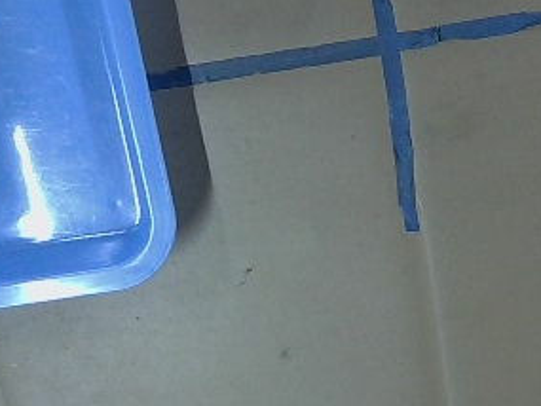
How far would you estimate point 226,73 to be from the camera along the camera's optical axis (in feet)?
1.52

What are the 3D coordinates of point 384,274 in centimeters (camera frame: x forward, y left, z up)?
(48.1, -6.2, -3.9)

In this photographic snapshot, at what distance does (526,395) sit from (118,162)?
26.1 centimetres

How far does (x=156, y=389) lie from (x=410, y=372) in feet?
0.47

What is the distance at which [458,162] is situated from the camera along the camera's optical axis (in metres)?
0.46

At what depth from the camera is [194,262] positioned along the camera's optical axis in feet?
1.61

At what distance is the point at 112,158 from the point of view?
0.48 m

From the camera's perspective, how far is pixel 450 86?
17.75 inches

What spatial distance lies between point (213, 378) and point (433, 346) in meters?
0.12

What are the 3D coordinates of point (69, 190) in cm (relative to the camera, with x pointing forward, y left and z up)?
(49.0, 10.6, 0.7)

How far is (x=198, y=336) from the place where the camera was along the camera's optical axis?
504mm

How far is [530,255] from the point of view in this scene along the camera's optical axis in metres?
0.47

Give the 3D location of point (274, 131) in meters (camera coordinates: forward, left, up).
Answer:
(0.468, -0.002, 0.038)

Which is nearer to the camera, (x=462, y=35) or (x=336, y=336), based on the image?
(x=462, y=35)

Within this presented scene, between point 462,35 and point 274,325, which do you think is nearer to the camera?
point 462,35

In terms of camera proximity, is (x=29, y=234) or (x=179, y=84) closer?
(x=179, y=84)

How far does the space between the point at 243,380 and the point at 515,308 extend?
158 millimetres

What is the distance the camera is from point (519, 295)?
0.47 m

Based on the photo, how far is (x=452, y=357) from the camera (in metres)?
0.49

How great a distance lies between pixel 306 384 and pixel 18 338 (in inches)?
6.36

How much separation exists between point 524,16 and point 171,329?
25.7cm
